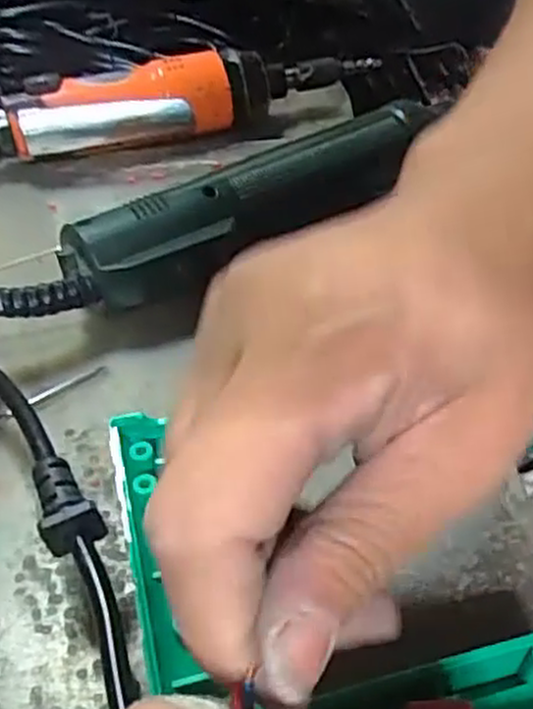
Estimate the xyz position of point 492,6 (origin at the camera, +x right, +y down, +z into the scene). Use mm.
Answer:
(302, -456, 1062)

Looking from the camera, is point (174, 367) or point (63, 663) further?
point (174, 367)

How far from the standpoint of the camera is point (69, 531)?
212mm

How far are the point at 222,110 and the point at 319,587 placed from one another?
36.0 centimetres

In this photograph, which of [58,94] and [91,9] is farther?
[91,9]

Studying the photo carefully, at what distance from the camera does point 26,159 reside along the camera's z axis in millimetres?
427

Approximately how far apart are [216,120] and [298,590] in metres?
0.362

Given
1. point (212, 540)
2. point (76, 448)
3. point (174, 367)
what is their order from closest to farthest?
point (212, 540)
point (76, 448)
point (174, 367)

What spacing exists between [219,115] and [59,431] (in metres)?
0.234

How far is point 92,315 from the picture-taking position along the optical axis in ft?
1.077

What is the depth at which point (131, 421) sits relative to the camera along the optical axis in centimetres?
23.9

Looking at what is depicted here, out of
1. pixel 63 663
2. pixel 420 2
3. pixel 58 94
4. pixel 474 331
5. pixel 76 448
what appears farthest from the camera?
pixel 420 2

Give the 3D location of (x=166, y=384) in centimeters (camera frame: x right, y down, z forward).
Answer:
(-3.9, 1.3, 30.0)

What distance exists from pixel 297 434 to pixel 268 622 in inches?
1.29

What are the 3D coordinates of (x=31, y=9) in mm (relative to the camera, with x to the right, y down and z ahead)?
(-138, -202, 492)

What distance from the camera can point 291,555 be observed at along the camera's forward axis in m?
0.132

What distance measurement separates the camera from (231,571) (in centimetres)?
12.2

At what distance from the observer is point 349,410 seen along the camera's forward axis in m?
0.128

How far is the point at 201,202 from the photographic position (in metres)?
0.328

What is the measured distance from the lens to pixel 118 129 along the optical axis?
41.7 cm

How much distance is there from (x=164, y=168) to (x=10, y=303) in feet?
0.519

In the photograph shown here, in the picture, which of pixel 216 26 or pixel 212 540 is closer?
pixel 212 540
